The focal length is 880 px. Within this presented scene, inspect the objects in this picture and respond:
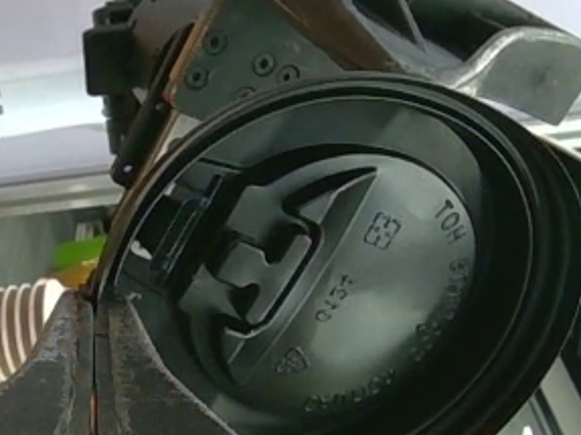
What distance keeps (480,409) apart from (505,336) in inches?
0.59

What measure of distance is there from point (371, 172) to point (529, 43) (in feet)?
0.266

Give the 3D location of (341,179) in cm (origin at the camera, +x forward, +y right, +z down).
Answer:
(16.5, 0.8, -0.7)

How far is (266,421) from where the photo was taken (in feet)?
0.591

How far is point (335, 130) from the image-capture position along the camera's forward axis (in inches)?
6.29

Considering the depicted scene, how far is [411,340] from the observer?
182 millimetres

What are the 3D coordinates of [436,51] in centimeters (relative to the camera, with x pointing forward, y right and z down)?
(21.8, 3.3, -3.9)

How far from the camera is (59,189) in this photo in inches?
33.41

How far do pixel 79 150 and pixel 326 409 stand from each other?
2.299 ft

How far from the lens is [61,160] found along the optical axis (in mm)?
846

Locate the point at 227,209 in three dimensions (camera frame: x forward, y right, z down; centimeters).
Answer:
(16.0, -1.2, -0.1)

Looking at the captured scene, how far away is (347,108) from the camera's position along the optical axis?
6.23 inches

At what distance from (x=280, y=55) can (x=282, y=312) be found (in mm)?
75

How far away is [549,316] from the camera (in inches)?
7.03

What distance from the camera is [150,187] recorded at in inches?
5.73

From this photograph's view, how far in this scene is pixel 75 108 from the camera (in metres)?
0.535
